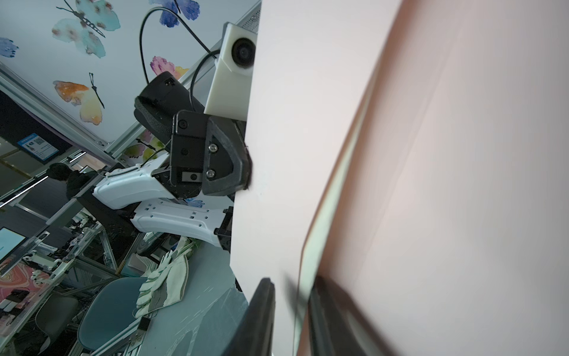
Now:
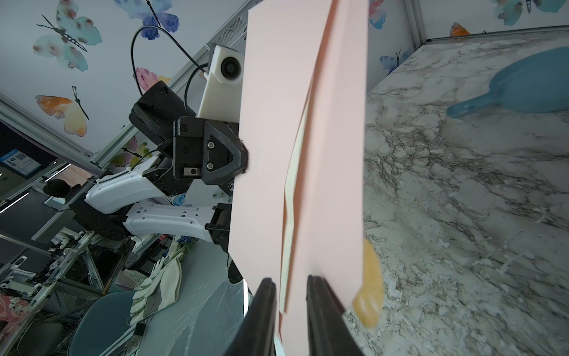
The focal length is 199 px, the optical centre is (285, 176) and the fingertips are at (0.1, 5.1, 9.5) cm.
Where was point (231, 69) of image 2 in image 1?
[245, 54]
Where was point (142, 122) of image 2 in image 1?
[143, 118]
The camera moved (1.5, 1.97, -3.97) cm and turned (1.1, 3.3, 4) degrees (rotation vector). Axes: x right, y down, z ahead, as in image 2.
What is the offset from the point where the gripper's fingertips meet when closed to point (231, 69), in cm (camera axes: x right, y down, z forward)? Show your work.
Match in image 1: (245, 54)
Lens distortion: small
With the camera's turn undone = (245, 54) rotated by (-1.1, -3.3, -4) degrees = (225, 61)
Parallax in y = 61 - 69 = -8 px, too small to triangulate
Depth ≈ 19.7 cm
Right of the camera ≈ -5.4 cm
Down from the camera ≈ -9.9 cm
Offset = (right, down, depth) - fingertips = (-5.4, -9.9, 19.7) - (0.1, 5.1, 9.5) = (-5.5, -15.0, 10.2) cm
Is that point where the fingertips would close? no
